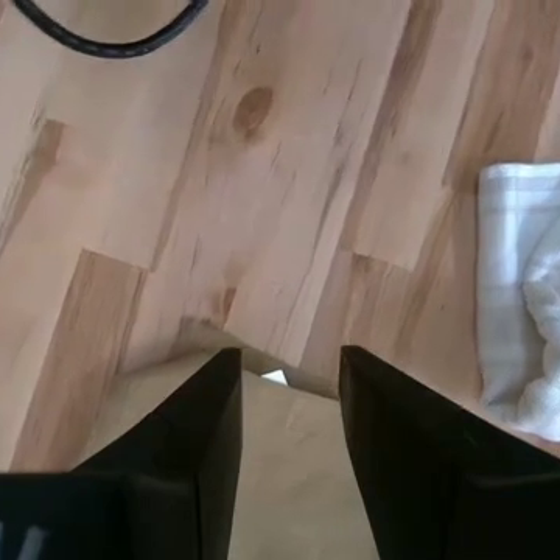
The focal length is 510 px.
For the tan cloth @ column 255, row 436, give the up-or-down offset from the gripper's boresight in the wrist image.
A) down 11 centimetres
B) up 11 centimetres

A

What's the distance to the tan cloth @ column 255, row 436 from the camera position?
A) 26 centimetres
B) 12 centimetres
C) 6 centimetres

A

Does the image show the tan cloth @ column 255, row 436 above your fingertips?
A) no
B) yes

A

